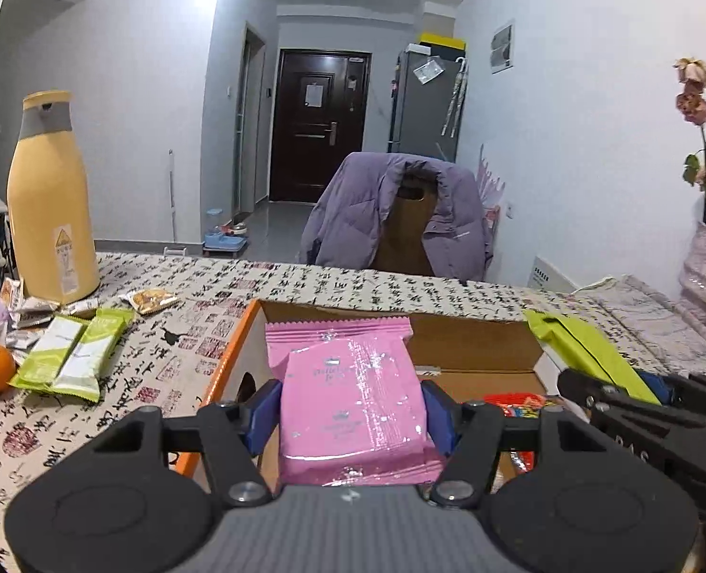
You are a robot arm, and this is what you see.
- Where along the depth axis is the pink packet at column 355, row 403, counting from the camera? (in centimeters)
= 13
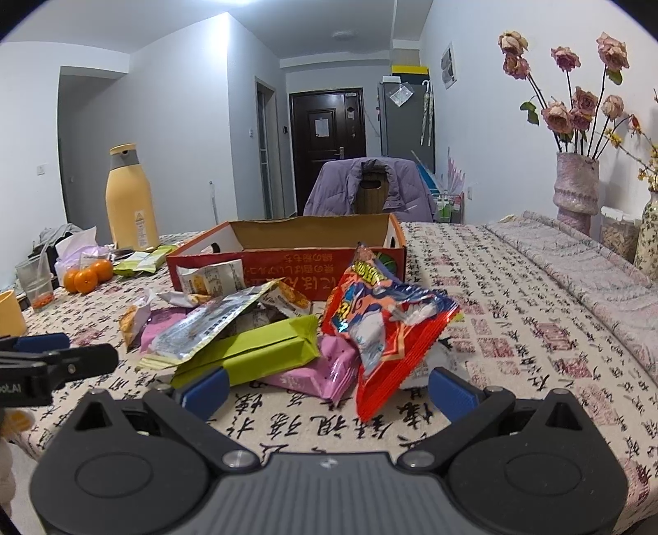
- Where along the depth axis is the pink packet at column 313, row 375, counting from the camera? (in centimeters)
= 23
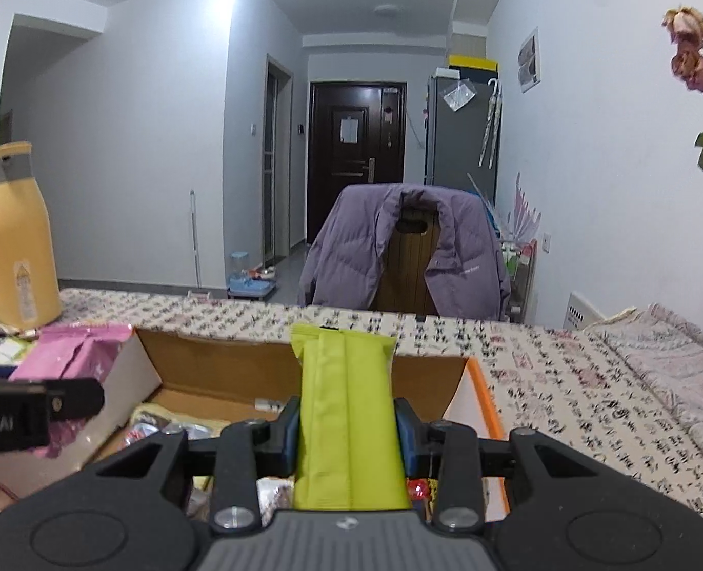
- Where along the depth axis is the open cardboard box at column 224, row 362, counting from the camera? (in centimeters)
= 34
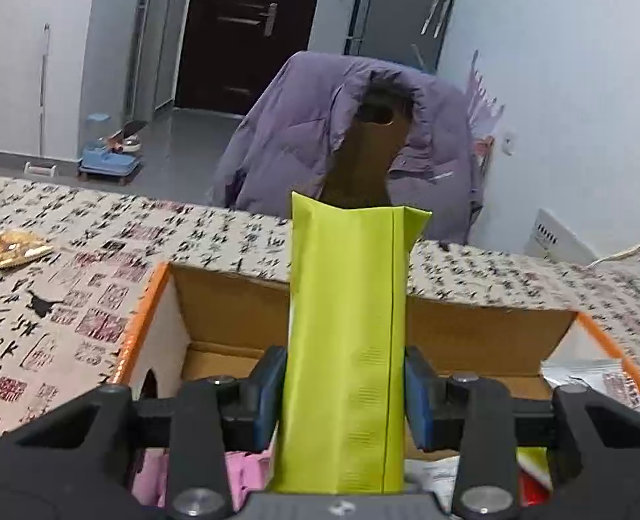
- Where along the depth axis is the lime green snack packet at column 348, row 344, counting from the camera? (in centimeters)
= 14
